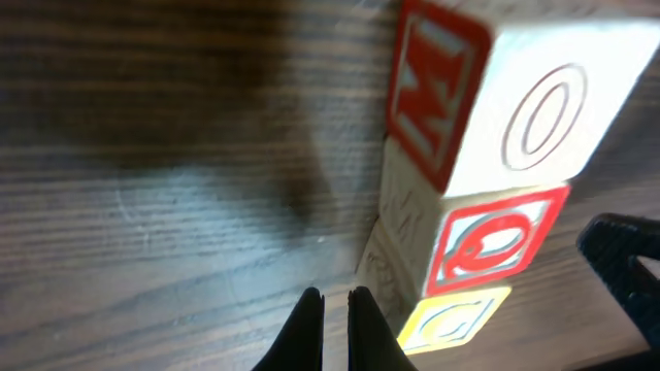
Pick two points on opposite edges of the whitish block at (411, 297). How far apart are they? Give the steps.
Actual span ≈ 4.1 cm
Opposite edges: (358, 271), (478, 330)
Apparent span = sqrt((478 - 358)^2 + (330 - 271)^2) = 134 px
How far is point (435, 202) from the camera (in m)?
0.064
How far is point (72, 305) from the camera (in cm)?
9.6
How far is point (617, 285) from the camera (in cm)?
10.9
